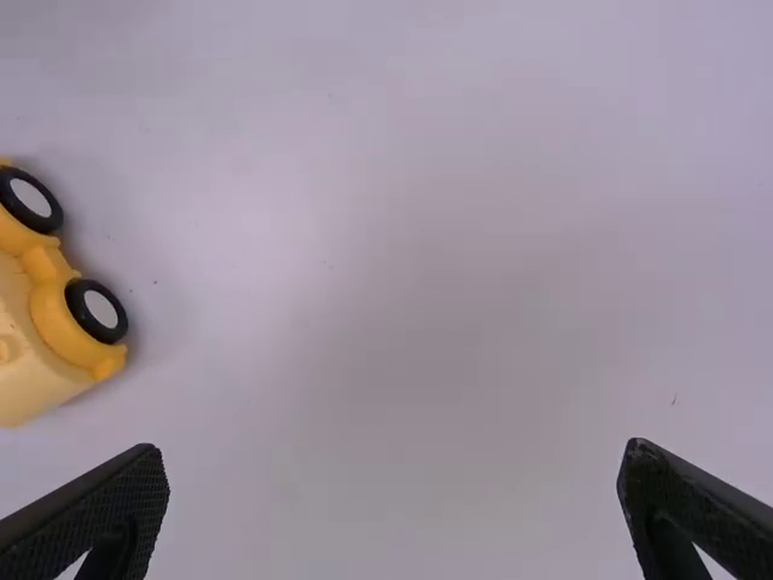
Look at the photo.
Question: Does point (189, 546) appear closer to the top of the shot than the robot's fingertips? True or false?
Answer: False.

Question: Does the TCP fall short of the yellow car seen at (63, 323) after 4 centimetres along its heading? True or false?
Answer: True.

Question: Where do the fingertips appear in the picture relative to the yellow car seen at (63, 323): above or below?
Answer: The fingertips appear below the yellow car seen at (63, 323) in the picture.

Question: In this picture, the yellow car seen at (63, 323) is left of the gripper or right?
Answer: Hmm, left.

